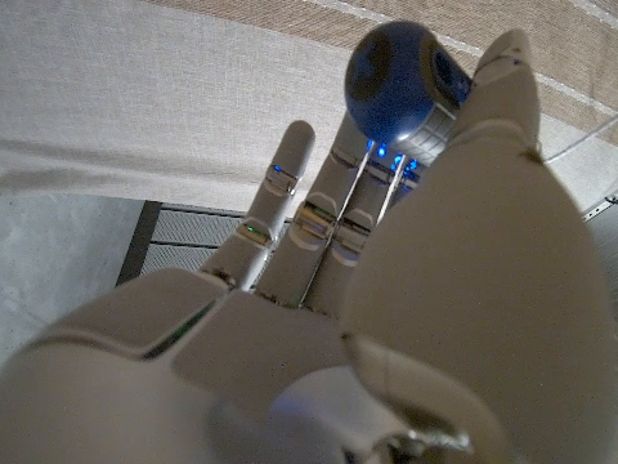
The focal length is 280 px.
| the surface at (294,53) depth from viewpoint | 49 cm |
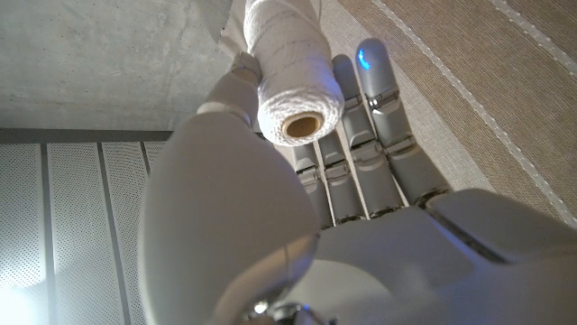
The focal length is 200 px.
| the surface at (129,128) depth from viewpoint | 113 cm |
